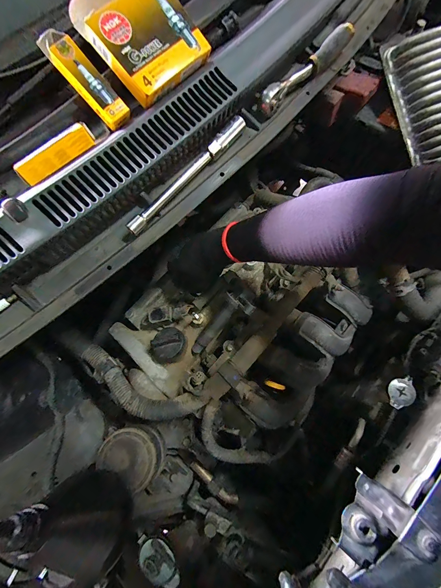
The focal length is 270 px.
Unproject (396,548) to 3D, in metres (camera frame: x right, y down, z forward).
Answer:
(0.205, 0.296, 0.318)

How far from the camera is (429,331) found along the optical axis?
46.7 cm

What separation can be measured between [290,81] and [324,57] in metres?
0.061

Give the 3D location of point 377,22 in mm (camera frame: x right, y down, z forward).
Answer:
(252, -437, 439)

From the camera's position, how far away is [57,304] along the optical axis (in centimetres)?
31.3

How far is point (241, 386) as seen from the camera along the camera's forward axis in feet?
1.477

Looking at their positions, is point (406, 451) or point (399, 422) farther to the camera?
point (399, 422)

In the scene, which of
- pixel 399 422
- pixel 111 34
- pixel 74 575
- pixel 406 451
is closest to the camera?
pixel 111 34

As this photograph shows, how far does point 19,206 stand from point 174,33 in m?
0.255

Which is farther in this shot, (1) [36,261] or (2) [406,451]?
(2) [406,451]

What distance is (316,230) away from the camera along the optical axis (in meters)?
0.289

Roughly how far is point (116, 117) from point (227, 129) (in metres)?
0.132

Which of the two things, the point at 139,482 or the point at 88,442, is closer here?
the point at 139,482

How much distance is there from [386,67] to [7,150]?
574 mm

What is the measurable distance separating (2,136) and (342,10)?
50.0cm

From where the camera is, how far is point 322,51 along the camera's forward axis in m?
0.359

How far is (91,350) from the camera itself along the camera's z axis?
0.457 m

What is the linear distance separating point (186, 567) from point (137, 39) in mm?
716

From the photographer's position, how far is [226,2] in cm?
36.3

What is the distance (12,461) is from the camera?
0.412 m

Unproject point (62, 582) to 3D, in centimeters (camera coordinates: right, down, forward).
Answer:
(-18.7, 34.1, 32.3)

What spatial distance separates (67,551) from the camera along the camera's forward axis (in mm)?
319

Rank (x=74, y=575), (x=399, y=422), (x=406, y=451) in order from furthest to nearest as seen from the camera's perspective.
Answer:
(x=399, y=422)
(x=406, y=451)
(x=74, y=575)
